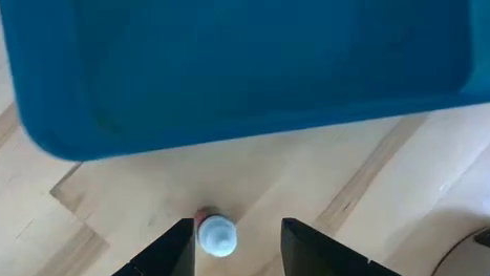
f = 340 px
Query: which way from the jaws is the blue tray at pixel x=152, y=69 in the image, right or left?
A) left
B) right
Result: A
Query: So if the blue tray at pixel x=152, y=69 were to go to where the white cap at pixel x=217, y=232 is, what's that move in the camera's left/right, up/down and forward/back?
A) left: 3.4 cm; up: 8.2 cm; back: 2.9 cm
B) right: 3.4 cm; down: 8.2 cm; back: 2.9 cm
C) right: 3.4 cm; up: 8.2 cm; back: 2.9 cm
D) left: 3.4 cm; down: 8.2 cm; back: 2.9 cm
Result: B
